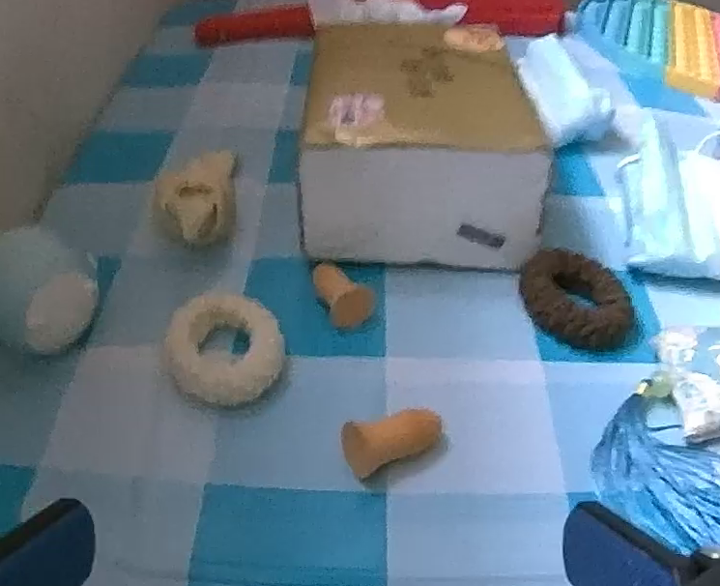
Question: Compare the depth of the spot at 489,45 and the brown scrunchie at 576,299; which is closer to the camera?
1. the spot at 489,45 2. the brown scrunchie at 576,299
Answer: 2. the brown scrunchie at 576,299

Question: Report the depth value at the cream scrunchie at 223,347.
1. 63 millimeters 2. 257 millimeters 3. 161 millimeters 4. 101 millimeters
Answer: 2. 257 millimeters

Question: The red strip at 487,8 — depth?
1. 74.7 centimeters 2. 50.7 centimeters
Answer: 2. 50.7 centimeters

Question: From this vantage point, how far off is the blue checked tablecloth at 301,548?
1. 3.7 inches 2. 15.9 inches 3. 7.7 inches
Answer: 3. 7.7 inches

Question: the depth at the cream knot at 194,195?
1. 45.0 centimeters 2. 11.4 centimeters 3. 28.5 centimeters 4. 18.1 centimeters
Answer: 3. 28.5 centimeters

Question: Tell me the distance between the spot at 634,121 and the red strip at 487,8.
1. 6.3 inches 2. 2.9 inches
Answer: 1. 6.3 inches

